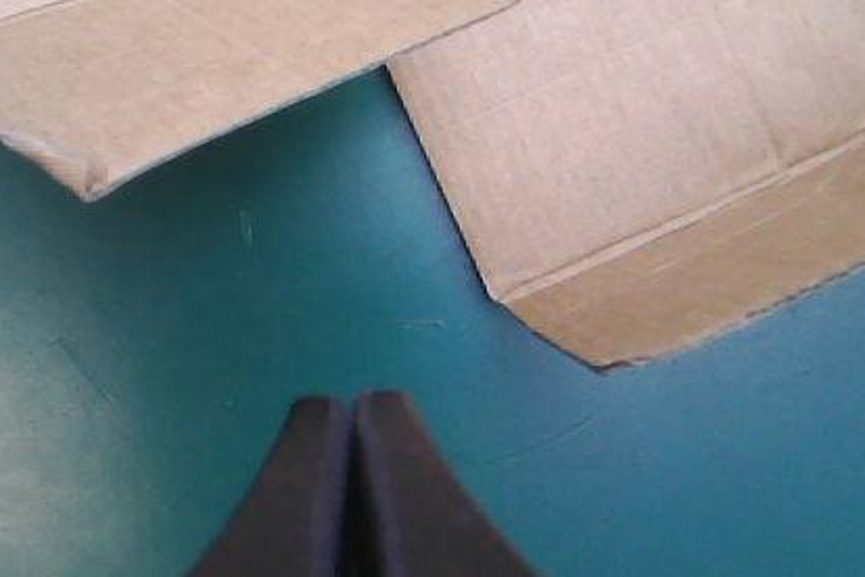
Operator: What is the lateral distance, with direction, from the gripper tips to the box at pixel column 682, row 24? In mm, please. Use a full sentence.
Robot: The arm's lateral step to align the jaws with the box at pixel column 682, row 24 is 82 mm to the right.
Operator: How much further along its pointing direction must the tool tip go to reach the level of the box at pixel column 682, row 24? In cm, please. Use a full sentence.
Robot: The fingertips would draw even with the box at pixel column 682, row 24 after a forward move of 14.6 cm.
